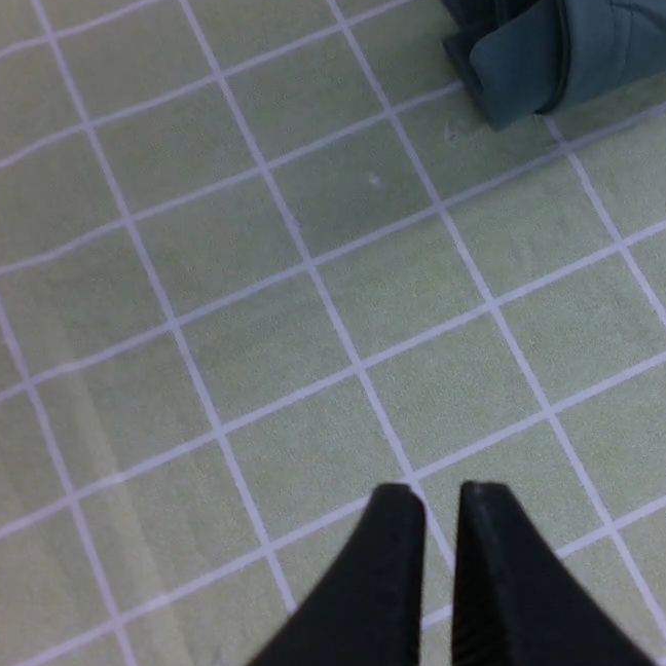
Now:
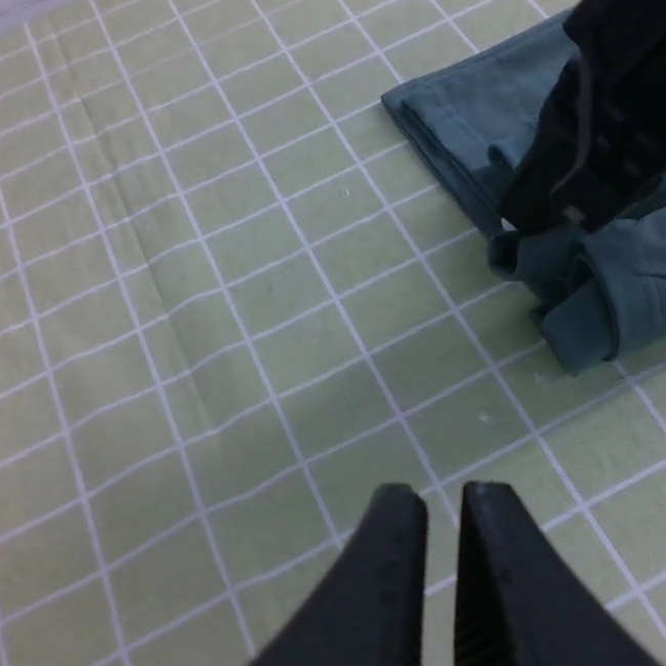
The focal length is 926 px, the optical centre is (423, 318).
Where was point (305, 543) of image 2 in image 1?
[129, 325]
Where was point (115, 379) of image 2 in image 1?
out of view
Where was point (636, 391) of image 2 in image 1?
[571, 161]
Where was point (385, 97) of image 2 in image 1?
out of view
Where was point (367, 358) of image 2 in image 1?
[220, 80]
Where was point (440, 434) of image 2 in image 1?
[315, 195]
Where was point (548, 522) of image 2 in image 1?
[446, 321]
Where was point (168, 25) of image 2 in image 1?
out of view
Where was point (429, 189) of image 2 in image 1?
out of view
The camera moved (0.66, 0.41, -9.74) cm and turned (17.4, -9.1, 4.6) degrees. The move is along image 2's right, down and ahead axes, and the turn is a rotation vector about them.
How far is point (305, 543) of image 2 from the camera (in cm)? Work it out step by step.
In image 1: (129, 325)
Lens distortion: small
Without the rotation = (129, 325) rotated by (-17.4, 9.1, -4.6) degrees = (287, 629)
Disparity in y = 629 - 543 = 86 px
Pixels from centre = 629 - 318 = 311 px
Depth = (focal length * move down - pixels from centre * move ahead) / disparity = (926 * 0.41 - 311 * (-9.74)) / 86 = (379.66 - (-3029.14)) / 86 = 3408.8 / 86 = 39.6 cm
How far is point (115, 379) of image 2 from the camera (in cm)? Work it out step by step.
In image 1: out of view, so can't triangulate
Depth: about 46.0 cm
